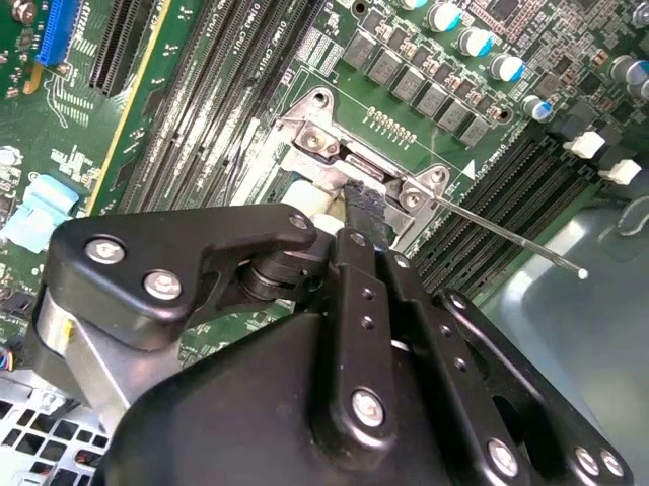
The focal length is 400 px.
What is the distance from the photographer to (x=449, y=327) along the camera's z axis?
0.317ft

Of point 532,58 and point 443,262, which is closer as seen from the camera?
point 532,58

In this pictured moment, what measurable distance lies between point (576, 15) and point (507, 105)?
3.4 centimetres

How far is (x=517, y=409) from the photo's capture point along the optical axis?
0.10m

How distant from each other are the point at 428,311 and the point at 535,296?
0.10m

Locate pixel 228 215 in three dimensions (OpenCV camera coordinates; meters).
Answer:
(-0.023, -0.006, 0.099)

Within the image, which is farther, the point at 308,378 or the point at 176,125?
the point at 176,125

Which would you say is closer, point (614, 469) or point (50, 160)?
point (614, 469)

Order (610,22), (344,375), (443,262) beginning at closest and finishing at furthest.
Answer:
(344,375) < (610,22) < (443,262)

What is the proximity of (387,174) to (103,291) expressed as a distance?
117 millimetres

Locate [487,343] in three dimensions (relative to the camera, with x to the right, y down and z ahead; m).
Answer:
(0.043, 0.027, 0.106)

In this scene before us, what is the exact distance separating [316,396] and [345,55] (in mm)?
111

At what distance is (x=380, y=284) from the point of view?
0.10 m

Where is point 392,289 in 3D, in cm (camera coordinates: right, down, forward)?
(1.9, 1.3, 11.1)

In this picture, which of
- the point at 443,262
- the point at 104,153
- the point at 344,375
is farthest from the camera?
the point at 443,262

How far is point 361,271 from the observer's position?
0.333 ft

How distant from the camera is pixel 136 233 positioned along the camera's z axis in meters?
0.08

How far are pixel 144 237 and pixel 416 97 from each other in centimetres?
10.4

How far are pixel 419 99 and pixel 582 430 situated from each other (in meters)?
0.11

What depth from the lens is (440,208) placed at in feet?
0.56

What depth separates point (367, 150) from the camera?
15.1 cm

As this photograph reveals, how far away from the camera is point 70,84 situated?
14.3 centimetres

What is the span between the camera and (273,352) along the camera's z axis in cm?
7.3
